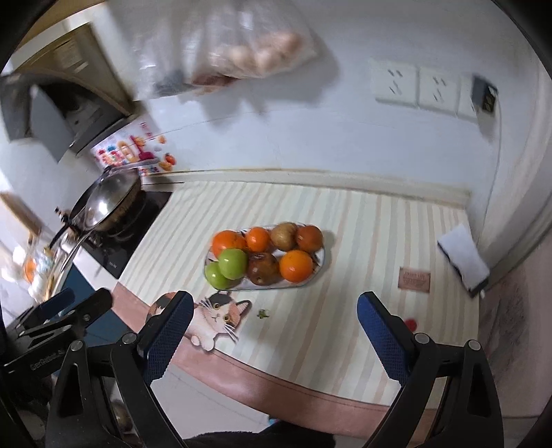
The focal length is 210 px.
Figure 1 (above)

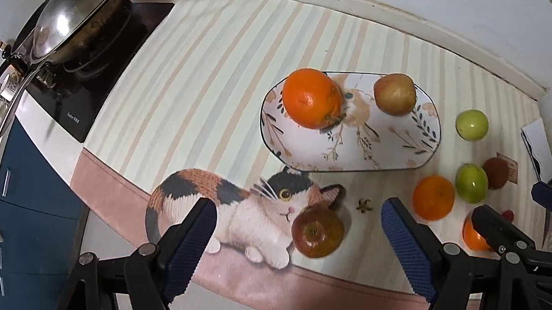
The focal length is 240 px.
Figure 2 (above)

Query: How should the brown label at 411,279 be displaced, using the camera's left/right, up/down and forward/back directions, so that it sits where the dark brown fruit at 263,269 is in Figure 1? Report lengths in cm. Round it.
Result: left by 30 cm, up by 2 cm, forward by 3 cm
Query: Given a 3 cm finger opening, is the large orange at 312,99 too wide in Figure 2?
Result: yes
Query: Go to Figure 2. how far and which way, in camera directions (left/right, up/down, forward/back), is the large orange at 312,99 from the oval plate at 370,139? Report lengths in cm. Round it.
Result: left by 9 cm, up by 5 cm, back by 6 cm
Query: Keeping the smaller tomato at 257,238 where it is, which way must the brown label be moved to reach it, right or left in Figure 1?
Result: left
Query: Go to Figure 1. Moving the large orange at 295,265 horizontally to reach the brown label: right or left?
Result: right
